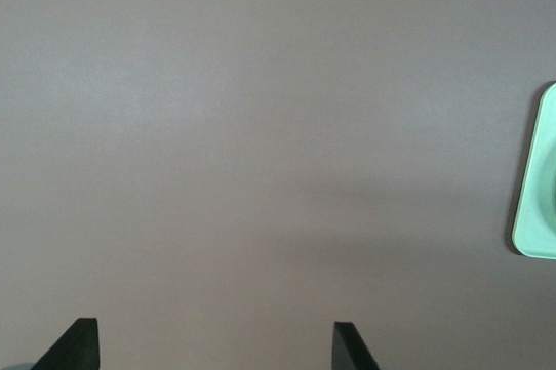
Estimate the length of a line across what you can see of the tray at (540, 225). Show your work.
Real size ≈ 22.7 cm
Edges: (539, 107), (539, 257)
Apparent size = 257 − 107 = 150 px
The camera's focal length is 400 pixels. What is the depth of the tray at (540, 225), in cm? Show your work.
Distance = focal length × real size / apparent size = 400 × 22.7 / 150 = 60.5 cm
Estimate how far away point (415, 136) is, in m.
0.591
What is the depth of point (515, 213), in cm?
60.2
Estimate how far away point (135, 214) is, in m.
0.619
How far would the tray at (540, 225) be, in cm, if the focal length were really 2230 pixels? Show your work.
Distance = focal length × real size / apparent size = 2230 × 22.7 / 150 = 337.5 cm
